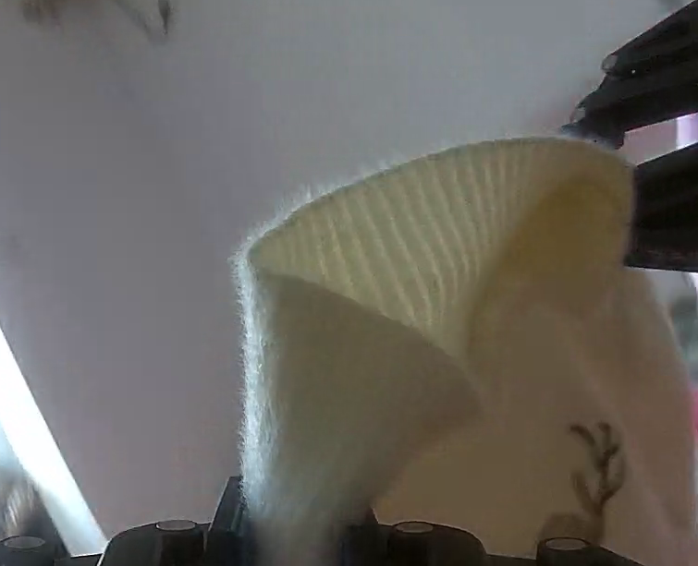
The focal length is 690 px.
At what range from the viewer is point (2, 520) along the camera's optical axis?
5.748ft

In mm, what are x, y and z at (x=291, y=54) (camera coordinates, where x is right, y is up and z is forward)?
(-145, 613, 1772)

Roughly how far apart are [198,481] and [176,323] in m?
0.448

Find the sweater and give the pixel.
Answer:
(382,317)

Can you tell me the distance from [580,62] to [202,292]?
1210mm

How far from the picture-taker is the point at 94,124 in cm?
195.5

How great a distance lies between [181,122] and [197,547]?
204.7cm

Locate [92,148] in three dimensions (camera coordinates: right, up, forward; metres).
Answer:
(-0.751, 0.411, 1.928)

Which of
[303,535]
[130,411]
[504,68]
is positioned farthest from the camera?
[130,411]

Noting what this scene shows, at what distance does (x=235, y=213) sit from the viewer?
200.2 centimetres

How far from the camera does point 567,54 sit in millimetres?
1423

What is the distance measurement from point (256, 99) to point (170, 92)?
0.324 meters

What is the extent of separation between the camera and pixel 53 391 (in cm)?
164.4

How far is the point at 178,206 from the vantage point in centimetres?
203.3

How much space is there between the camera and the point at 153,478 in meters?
1.718

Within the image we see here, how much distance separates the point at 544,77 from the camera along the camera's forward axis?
1465 mm

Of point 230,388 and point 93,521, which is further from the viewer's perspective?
point 230,388

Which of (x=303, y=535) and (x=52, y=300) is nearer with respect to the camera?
(x=303, y=535)
